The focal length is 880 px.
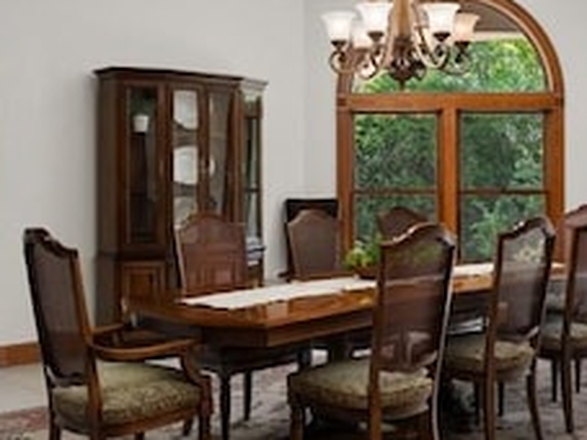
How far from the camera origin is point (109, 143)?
6.01 m

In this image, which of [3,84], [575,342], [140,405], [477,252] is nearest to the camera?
[140,405]

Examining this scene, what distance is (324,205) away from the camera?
7059 mm

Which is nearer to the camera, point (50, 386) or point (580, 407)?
point (50, 386)

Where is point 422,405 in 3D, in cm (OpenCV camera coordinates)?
(49, 69, 332)

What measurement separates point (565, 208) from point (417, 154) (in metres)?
1.27

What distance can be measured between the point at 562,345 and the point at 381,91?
3.57m

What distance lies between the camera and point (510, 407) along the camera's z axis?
15.0 ft

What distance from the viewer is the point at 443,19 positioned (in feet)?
13.5

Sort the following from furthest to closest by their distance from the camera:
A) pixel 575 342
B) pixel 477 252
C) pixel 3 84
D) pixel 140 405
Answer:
pixel 477 252
pixel 3 84
pixel 575 342
pixel 140 405

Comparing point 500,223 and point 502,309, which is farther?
point 500,223

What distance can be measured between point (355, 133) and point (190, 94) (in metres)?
1.63

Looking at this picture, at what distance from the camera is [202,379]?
11.0ft

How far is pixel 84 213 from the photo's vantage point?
616cm

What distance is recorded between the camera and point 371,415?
317 cm

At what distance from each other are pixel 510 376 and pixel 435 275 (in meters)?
0.81

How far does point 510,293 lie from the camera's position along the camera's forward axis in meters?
3.70

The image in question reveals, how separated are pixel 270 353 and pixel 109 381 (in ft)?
2.26

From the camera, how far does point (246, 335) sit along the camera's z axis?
3.24 m

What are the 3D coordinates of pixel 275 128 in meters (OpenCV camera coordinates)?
(-0.13, -0.74, 7.09)

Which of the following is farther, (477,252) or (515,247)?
(477,252)

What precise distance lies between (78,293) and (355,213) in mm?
4332

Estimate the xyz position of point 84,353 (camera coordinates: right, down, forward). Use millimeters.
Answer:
(-700, 448, 3128)
